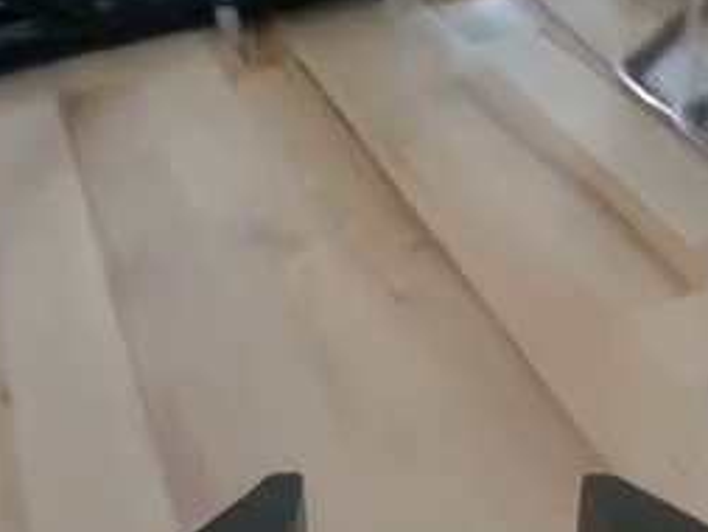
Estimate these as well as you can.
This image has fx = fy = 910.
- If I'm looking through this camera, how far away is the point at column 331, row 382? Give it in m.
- 0.335m
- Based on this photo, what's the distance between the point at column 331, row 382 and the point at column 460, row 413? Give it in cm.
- 4.9cm
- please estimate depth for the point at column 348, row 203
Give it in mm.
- 424mm
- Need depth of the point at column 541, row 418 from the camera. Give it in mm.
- 314mm
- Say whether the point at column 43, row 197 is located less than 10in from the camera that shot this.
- no
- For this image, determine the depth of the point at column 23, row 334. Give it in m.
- 0.369m
